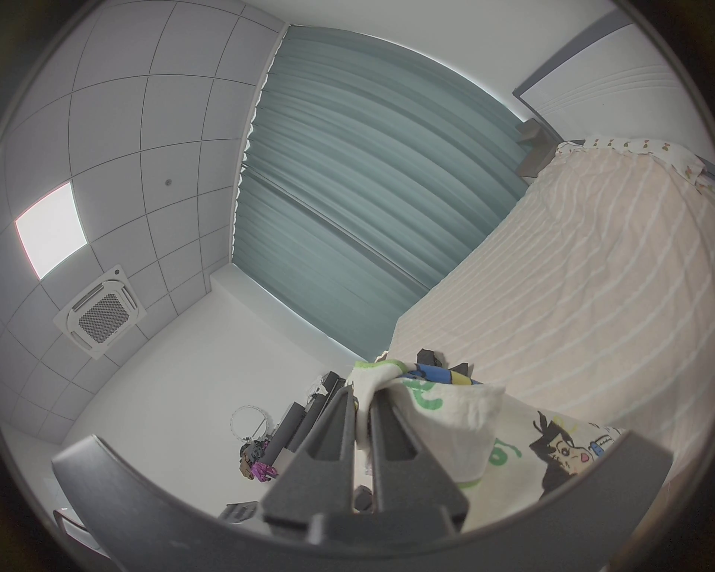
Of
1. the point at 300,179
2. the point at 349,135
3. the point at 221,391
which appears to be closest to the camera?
the point at 349,135

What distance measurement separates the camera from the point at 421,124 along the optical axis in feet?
3.864

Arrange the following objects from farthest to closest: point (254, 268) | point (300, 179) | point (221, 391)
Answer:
1. point (254, 268)
2. point (221, 391)
3. point (300, 179)

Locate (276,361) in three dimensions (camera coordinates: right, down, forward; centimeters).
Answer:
(-121.9, 113.1, 267.4)

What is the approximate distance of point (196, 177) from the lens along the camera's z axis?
146.9cm

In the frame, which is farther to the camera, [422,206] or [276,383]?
[276,383]

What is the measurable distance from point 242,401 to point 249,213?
2514 mm

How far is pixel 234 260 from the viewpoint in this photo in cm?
291.6

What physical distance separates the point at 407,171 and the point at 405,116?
0.454 m

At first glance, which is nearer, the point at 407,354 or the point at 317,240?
the point at 407,354

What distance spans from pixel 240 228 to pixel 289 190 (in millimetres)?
1151

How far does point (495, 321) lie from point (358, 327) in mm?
2095

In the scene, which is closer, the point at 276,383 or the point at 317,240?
the point at 317,240

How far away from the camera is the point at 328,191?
1.756 metres

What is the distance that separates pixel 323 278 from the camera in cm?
239.6

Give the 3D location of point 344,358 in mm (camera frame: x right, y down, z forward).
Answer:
(-187, 1111, 2855)

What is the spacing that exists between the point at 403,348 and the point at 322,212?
149.9 cm

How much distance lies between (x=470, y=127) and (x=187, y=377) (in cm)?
409.6

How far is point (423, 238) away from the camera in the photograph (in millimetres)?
1689

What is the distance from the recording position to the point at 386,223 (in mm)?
1743

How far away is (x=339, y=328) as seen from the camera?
2803mm

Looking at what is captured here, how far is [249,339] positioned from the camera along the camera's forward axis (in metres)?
2.690

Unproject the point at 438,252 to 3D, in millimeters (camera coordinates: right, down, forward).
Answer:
(764, -313, 1699)
